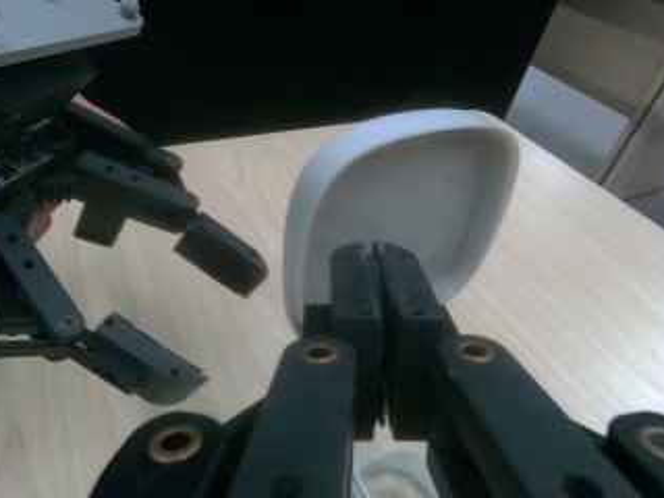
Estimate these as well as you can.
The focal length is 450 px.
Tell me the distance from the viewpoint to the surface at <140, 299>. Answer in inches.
11 inches.

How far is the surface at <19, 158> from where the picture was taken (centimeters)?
15 centimeters.

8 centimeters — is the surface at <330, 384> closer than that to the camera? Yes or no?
Yes.

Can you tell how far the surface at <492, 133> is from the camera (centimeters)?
12 centimeters.

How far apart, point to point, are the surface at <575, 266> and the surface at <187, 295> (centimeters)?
30 centimeters.

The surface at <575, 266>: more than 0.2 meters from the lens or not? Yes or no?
Yes.

